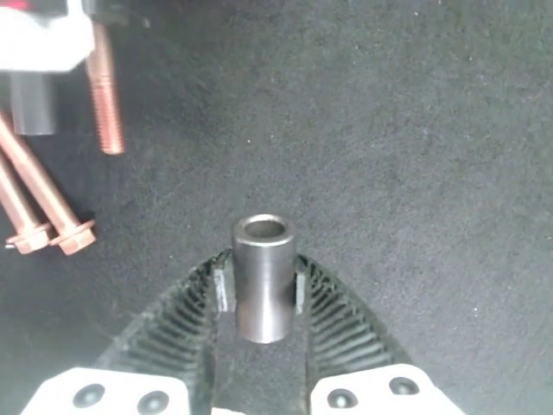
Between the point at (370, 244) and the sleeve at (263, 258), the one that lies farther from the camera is the point at (370, 244).
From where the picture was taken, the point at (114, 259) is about 19.9 cm away.
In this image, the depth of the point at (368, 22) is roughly 17.3 cm.
